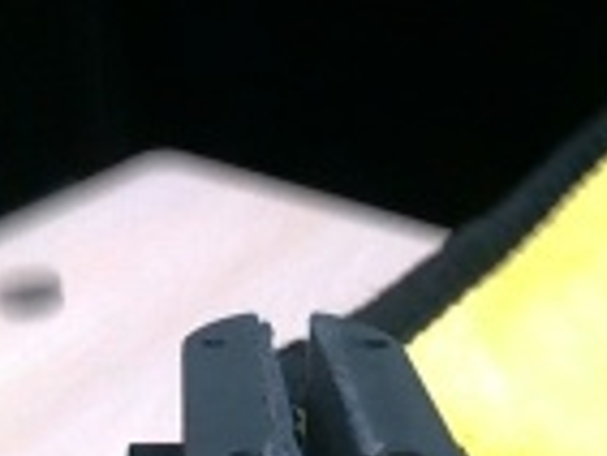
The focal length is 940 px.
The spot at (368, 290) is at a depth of sixty-five centimetres.
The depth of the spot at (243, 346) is ten centimetres.
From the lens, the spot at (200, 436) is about eight centimetres away.
